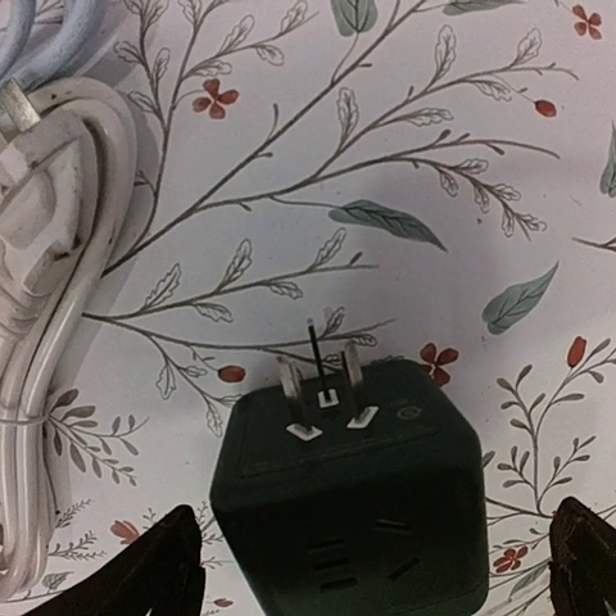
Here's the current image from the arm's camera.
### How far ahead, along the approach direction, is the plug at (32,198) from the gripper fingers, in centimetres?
Approximately 1.3 cm

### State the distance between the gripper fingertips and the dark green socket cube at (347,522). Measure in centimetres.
Approximately 2.0 cm

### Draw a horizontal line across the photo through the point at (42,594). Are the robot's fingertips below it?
No

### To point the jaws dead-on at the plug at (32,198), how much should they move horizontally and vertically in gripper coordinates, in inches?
2.9 in left and 3.0 in up

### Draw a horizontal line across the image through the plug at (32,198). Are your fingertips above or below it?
Below

